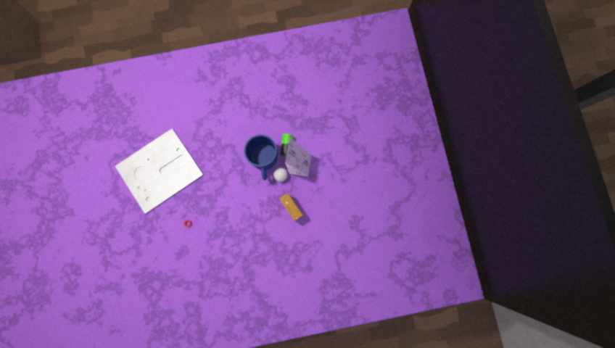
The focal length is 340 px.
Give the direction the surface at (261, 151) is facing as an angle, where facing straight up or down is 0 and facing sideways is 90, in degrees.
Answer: 0 deg
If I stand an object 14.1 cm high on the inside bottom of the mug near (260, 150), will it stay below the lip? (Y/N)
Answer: N
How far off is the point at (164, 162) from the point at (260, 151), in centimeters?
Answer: 28.6 cm
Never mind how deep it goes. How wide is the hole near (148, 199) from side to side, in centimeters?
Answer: 1.6 cm
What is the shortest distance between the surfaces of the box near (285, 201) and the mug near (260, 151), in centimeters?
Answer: 6.6 cm
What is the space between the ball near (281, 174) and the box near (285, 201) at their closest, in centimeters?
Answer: 4.1 cm
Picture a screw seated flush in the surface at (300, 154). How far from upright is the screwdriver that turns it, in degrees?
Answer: 72 deg
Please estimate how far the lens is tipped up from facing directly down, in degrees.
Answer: 9 deg
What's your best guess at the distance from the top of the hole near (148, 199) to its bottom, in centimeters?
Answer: 0.5 cm
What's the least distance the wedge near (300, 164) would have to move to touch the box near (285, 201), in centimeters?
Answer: 6.2 cm
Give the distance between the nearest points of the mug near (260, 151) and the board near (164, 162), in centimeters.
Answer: 14.5 cm
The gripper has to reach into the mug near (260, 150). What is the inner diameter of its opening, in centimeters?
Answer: 8.2 cm
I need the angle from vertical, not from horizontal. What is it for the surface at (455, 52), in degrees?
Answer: 0 deg
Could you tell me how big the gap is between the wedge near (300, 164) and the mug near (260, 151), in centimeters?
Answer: 3.7 cm
